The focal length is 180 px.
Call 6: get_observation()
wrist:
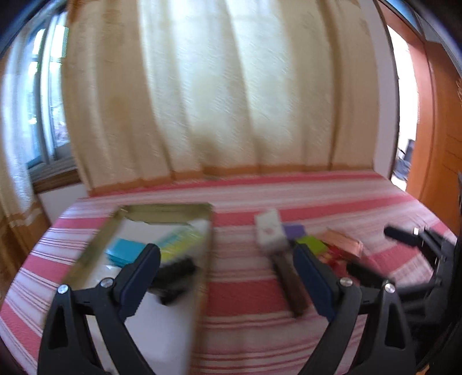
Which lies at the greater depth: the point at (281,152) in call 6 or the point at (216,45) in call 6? The point at (281,152) in call 6 is deeper.
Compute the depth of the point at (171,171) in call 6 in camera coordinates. About 48.9 cm from the camera.
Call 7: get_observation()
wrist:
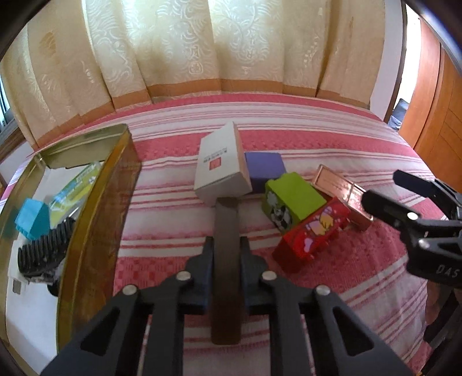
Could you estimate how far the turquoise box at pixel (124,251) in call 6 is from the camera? The camera is 21.9 cm from the turquoise box at pixel (124,251) in call 6.
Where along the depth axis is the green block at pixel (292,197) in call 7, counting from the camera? The camera is 12.0 cm from the green block at pixel (292,197) in call 7.
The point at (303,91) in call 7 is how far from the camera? 36.5 cm, roughly.
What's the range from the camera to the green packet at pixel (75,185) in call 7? 12.3 cm, roughly.
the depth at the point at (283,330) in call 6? Around 14.6 cm.
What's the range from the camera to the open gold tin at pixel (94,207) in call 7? Somewhere near 9.6 cm.
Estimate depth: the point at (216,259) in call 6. 25.5 cm or so.
